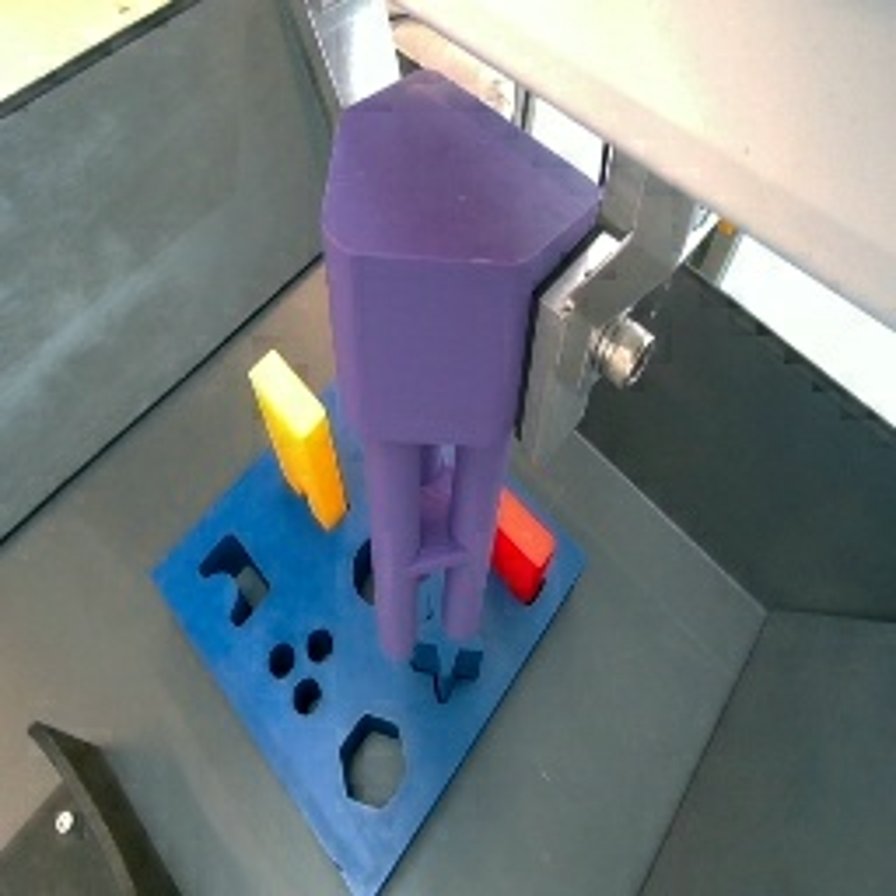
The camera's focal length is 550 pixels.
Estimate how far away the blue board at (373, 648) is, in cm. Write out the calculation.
Physical size ≈ 23.5 cm
Opposite edges: (194, 532), (484, 720)
Apparent size = √((484 − 194)² + (720 − 532)²) = 346 px
Distance from the camera = focal length × physical size / apparent size = 550 × 23.5 / 346 = 37.4 cm
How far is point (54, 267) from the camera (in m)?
0.461
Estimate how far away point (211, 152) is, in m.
0.522
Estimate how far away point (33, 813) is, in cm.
37.1
